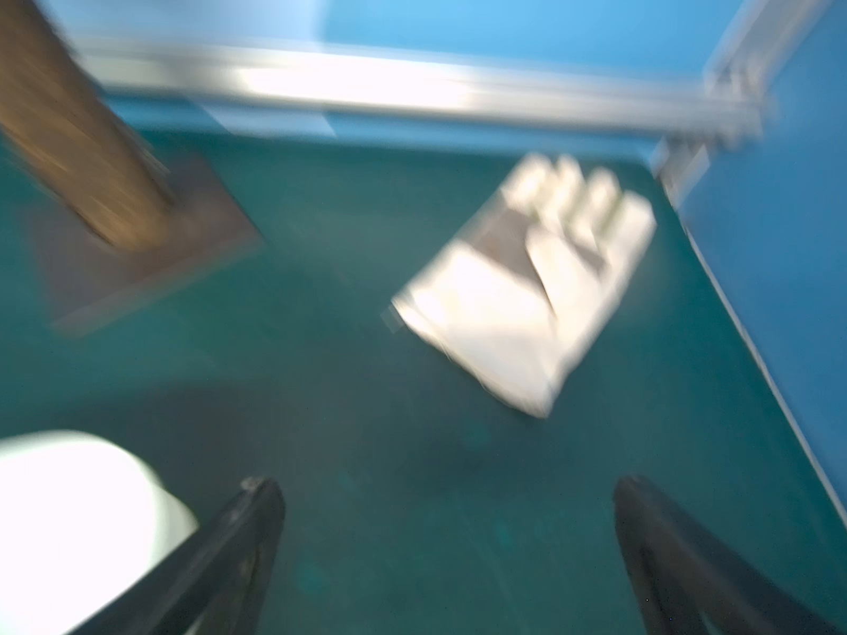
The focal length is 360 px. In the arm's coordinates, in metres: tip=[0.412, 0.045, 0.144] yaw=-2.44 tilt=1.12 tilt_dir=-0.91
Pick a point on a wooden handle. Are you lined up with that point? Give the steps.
Wooden handle: pixel (17, 71)
Spot straight below the gripper: (417, 563)
Gap right in the picture ≈ -0.230 m
Gap up in the picture ≈ 0.191 m
Picture right, in the arm's axes = (cos(yaw), sin(yaw)) = (cos(-2.44), sin(-2.44)) = (-0.764, -0.645)
Picture up, in the arm's axes = (-sin(yaw), cos(yaw)) = (0.645, -0.764)
Move = gap right * picture right + gap up * picture up = -0.230 * (-0.764, -0.645) + 0.191 * (0.645, -0.764) = (0.299, 0.002) m
Goal = tip + move = (0.412, 0.045) + (0.299, 0.002) = (0.711, 0.047) m
Length of the move = sqrt(0.299^2 + 0.002^2) = 0.299 m
Lined up (within 0.02 m)? 0.299 >= 0.02, so no
